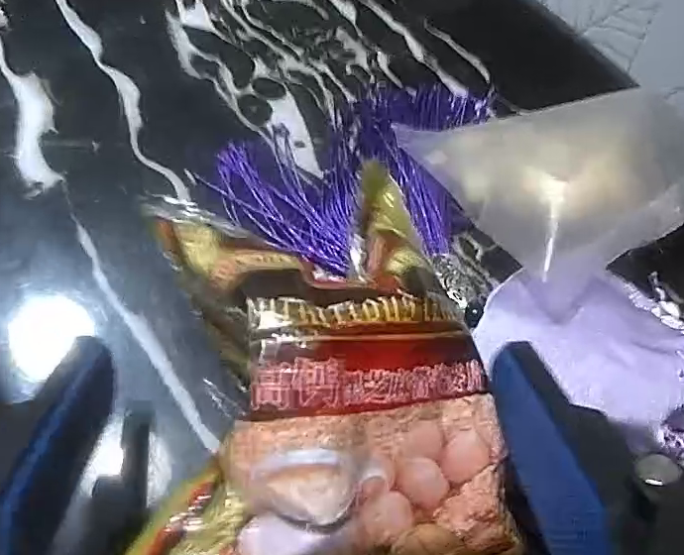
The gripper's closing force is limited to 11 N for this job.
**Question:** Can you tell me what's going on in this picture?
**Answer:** A gripper with blue fingers is positioned around a shiny printed food packet on a black marble-patterned surface, with purple tassel-like strands, a translucent bag and a pale lilac item nearby.

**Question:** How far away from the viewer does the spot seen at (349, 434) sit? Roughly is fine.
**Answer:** About 9 cm

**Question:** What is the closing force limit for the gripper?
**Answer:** 11 N

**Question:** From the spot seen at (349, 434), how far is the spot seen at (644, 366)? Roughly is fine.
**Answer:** About 7 cm

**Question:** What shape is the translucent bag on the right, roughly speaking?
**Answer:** It looks roughly triangular, narrowing toward the bottom.

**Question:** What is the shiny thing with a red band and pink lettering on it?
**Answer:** It is a plastic food packet with printed writing and pictures of food on it.

